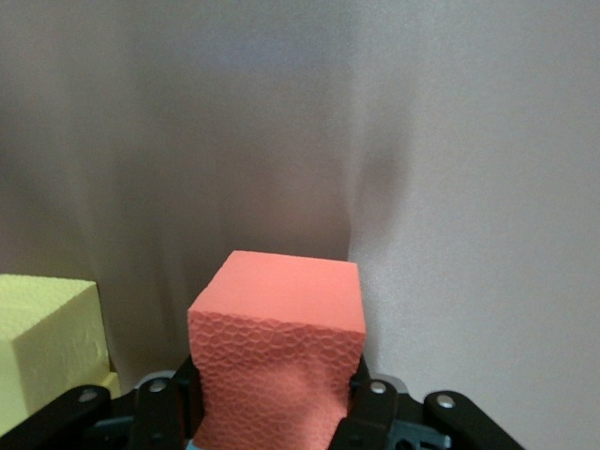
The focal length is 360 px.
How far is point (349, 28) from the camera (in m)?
0.158
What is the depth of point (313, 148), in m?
0.174
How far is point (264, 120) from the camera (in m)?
0.172
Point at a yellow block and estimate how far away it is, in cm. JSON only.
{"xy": [52, 342], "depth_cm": 17.3}
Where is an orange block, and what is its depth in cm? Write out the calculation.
Pixel: (276, 323)
Edge pixels: (191, 350), (361, 350)
Size in pixels = 361 - 191 = 170 px
Physical size ≈ 5.7 cm
Depth = focal length * physical size / size in pixels = 360 * 5.7 / 170 = 12.1 cm
